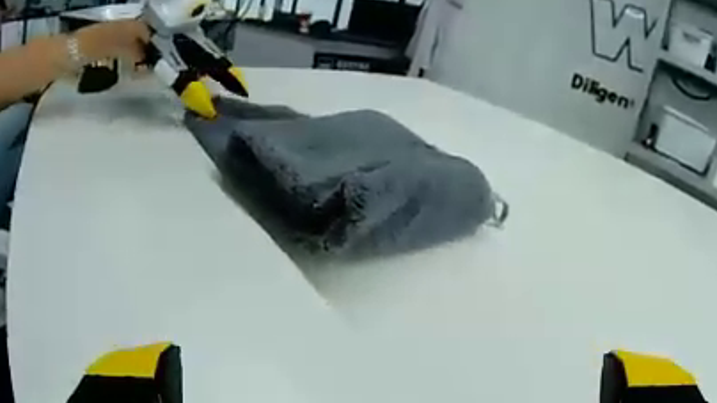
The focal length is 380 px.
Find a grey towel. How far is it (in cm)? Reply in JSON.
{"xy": [352, 183], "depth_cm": 23.5}
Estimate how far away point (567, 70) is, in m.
2.43
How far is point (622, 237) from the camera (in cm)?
40.8
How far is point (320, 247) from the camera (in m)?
0.25
